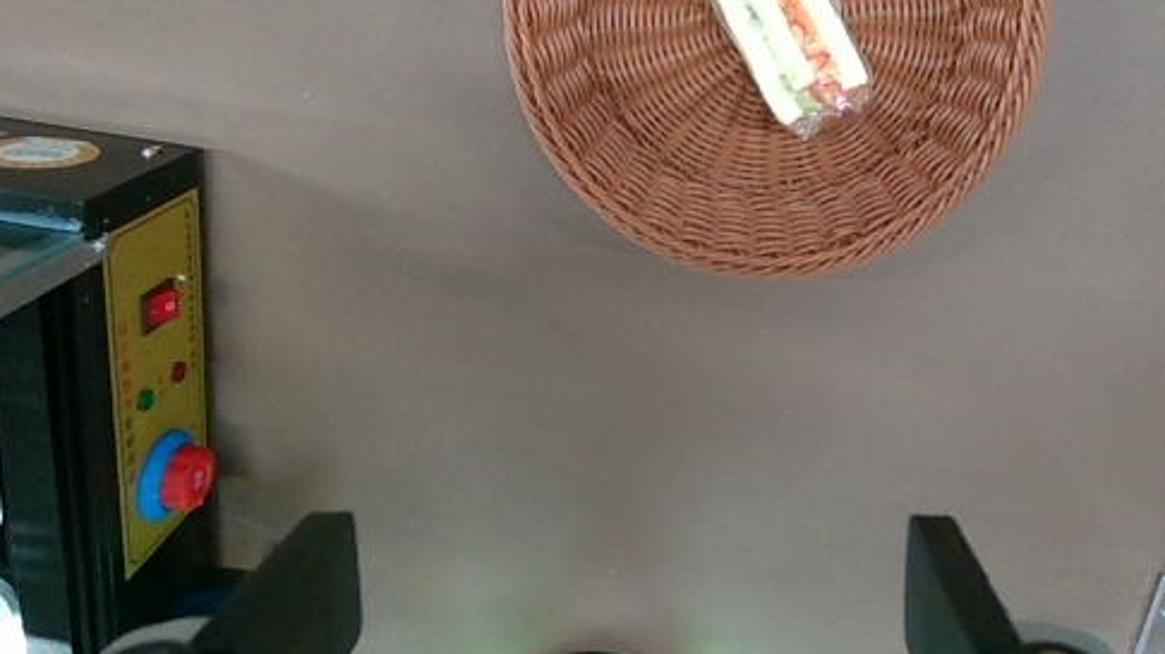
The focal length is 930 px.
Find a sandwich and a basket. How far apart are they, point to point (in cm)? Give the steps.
Sandwich: pixel (775, 3), depth ≈ 46.0 cm
Basket: pixel (610, 51), depth ≈ 55.2 cm
Difference in the image plane ≈ 9.2 cm
Depth difference = 55.2 − 46.0 = 9.2 cm
Total distance = √(difference in the image plane² + depth difference²) = √(9.2² + 9.2²) = 13.0 cm
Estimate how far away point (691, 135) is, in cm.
56.5
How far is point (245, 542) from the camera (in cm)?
69.5
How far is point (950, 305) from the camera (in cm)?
61.3
